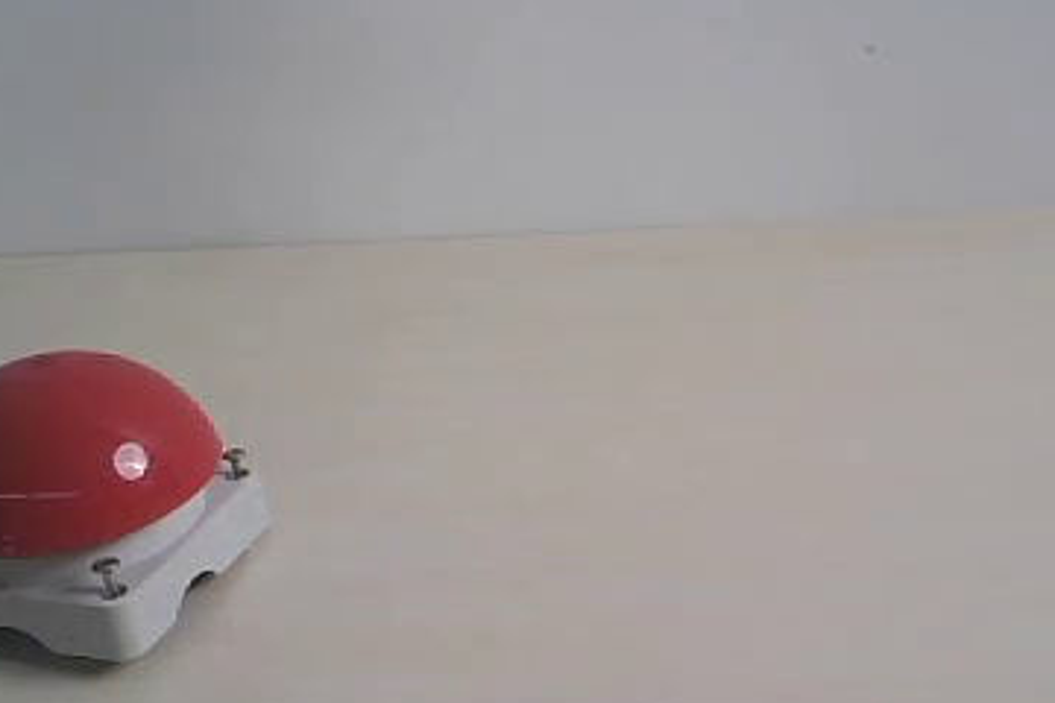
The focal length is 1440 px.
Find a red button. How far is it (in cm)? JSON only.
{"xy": [63, 461], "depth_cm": 41.6}
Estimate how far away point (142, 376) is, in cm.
45.0
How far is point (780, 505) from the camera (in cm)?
48.5
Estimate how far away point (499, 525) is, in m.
0.485
